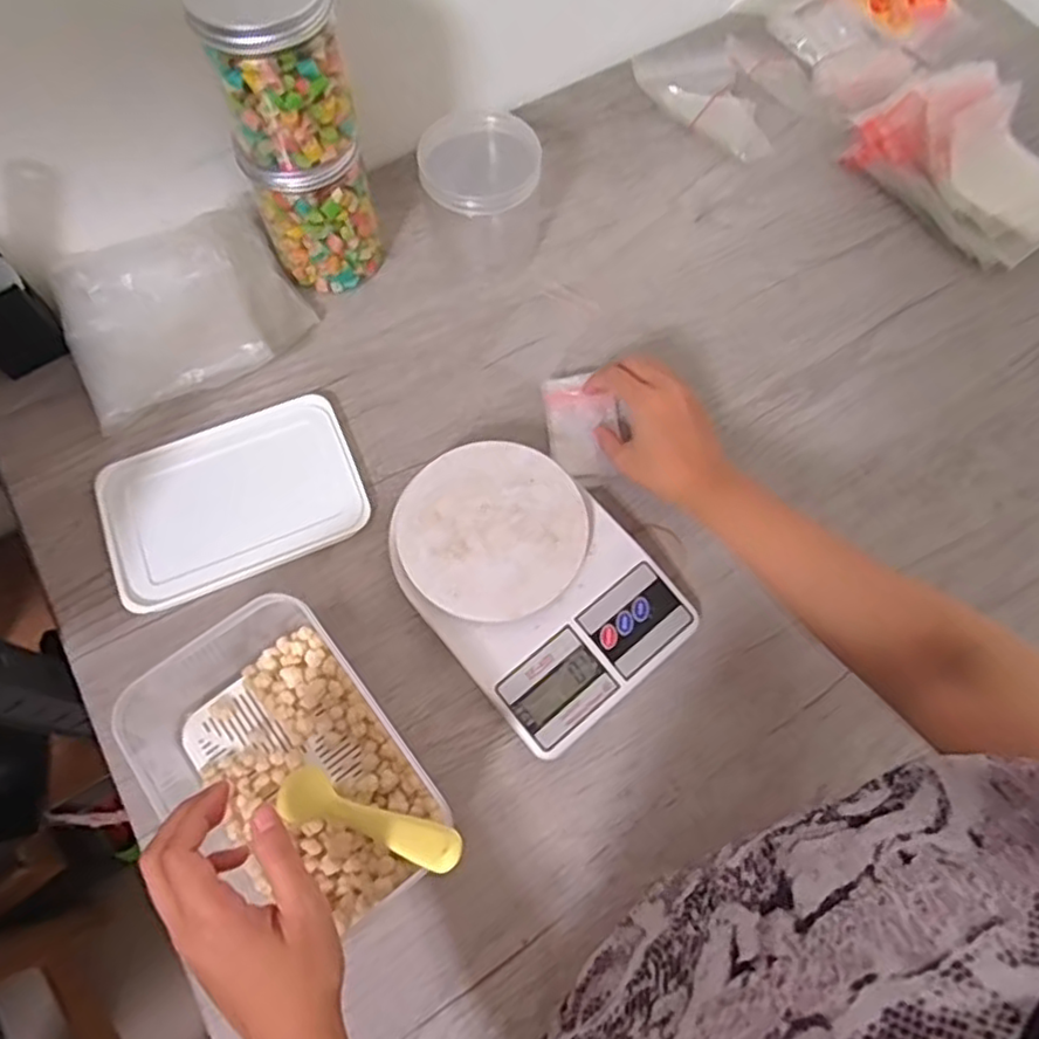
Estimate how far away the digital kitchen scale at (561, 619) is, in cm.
52.0
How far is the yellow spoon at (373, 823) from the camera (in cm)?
41.7
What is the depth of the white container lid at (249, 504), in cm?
56.3
